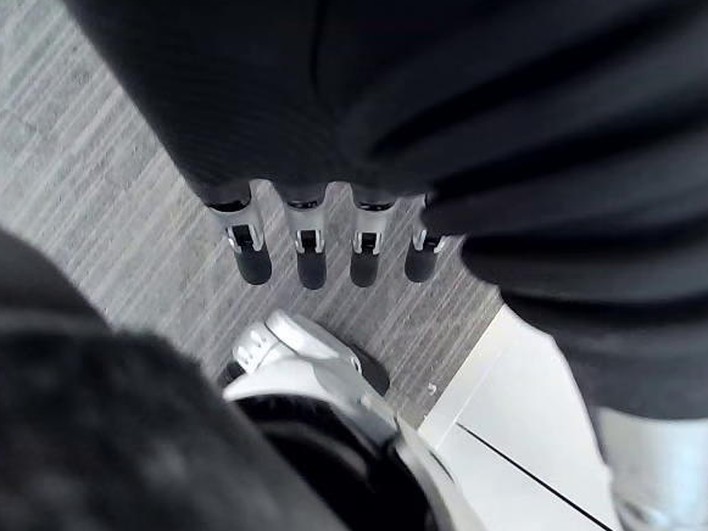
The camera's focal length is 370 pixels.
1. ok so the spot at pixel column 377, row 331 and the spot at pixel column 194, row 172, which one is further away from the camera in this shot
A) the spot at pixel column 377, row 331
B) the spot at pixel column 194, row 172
A) the spot at pixel column 377, row 331
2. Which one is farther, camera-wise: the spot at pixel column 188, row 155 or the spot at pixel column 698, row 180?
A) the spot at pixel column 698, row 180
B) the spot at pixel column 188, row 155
B) the spot at pixel column 188, row 155
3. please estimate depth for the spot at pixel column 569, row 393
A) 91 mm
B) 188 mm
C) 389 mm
C) 389 mm
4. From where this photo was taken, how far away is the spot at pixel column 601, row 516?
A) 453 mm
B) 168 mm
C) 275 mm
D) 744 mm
C) 275 mm
